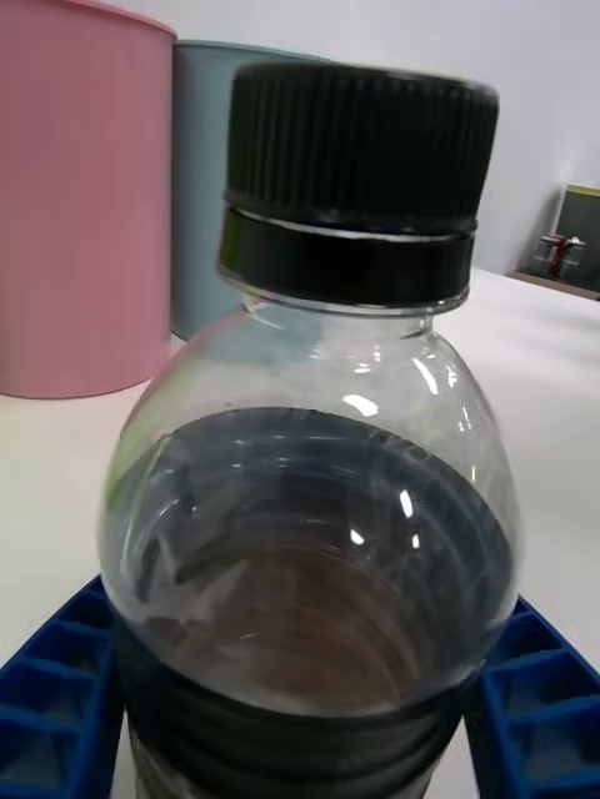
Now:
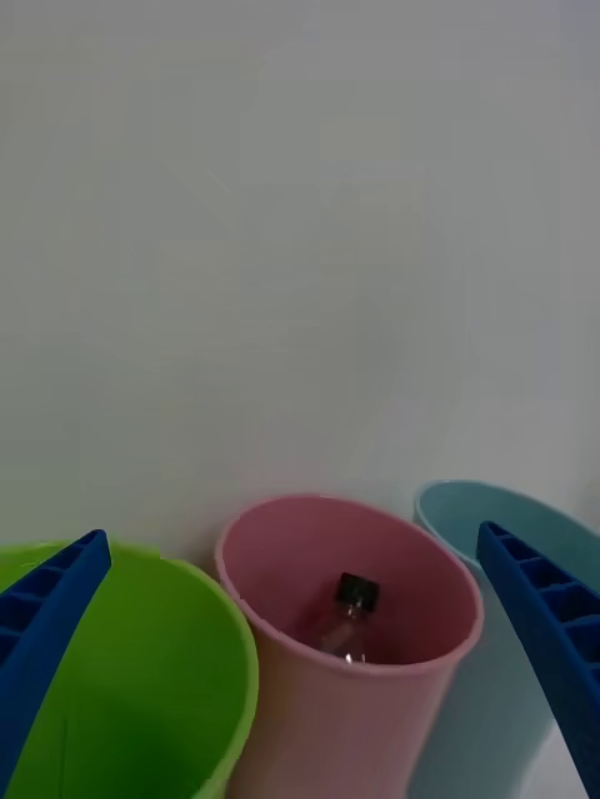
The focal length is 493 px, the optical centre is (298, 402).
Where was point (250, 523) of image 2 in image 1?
out of view
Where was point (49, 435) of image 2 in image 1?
out of view
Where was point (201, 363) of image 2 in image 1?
out of view
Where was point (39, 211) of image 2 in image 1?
out of view
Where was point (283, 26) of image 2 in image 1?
out of view
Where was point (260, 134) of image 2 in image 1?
out of view
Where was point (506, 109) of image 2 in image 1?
out of view
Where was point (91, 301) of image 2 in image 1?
out of view
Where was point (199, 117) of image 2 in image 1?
out of view
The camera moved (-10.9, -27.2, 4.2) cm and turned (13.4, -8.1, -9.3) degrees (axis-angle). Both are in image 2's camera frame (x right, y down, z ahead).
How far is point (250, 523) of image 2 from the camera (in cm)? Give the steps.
Match in image 1: out of view, so can't triangulate
Depth by eye ≈ 34.0 cm
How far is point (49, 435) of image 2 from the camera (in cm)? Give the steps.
Match in image 1: out of view, so can't triangulate
Depth by eye ≈ 26.3 cm
